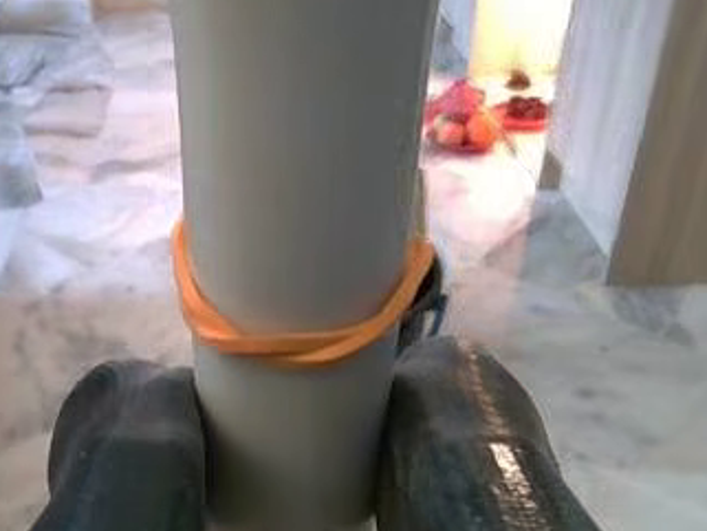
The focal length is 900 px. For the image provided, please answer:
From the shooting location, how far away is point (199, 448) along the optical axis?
3.26 inches

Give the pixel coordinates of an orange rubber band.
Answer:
(298, 344)

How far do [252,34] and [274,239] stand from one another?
16 mm

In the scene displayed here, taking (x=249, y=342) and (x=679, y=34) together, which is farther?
(x=679, y=34)

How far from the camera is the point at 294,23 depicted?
66 mm

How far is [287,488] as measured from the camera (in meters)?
0.089

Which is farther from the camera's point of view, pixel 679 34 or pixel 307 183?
pixel 679 34

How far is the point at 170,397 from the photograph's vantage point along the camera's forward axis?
8.8 centimetres

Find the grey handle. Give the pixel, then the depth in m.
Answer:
(294,148), 0.070 m

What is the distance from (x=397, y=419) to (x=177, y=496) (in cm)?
2.3

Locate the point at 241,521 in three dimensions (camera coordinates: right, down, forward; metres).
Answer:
(-0.012, 0.027, 0.093)

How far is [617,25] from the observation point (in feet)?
5.300

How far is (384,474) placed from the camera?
87 mm

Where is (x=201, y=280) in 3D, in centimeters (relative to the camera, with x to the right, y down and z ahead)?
(-1.4, 0.1, 8.0)

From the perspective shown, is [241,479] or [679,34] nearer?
[241,479]

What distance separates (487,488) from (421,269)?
0.070ft

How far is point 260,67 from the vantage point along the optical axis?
0.222ft

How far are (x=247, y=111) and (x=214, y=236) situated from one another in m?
0.012

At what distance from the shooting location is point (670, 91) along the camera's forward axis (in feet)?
4.812
